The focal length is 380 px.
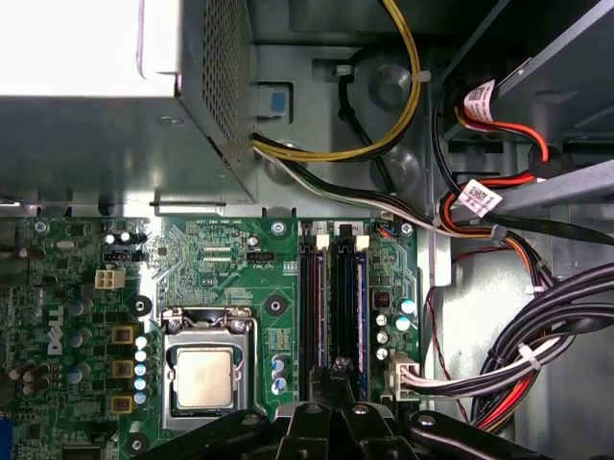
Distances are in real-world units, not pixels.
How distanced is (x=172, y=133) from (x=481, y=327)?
0.213 meters

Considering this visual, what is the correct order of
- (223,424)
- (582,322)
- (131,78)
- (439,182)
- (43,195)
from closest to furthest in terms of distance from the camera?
(131,78) < (223,424) < (582,322) < (43,195) < (439,182)

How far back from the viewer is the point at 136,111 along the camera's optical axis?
0.271ft

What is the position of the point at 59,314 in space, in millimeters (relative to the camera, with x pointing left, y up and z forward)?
(138, -45, 209)

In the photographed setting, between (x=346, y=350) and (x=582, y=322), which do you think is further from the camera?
(x=346, y=350)

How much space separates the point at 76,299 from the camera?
0.687 feet

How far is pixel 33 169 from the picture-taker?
136mm

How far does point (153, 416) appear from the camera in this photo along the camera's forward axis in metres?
0.206

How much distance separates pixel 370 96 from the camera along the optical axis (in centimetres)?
23.4

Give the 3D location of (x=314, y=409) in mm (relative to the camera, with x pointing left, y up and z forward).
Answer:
(-2, -50, 108)

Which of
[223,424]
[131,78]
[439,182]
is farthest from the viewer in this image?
[439,182]

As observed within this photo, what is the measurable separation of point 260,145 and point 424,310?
5.29 inches

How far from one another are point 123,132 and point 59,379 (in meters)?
0.177

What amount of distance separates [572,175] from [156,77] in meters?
0.116

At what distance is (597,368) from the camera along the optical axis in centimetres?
23.5

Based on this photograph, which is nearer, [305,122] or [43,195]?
[43,195]

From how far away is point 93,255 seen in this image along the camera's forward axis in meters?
0.211

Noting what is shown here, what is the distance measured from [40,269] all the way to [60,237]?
21 mm

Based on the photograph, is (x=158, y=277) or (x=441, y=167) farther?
(x=158, y=277)

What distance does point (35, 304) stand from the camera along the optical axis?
20.9cm

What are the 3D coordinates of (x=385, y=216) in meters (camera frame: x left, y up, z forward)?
(-0.045, 0.010, 0.217)

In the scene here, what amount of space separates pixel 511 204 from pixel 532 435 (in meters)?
0.173

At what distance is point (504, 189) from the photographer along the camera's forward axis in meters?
0.170
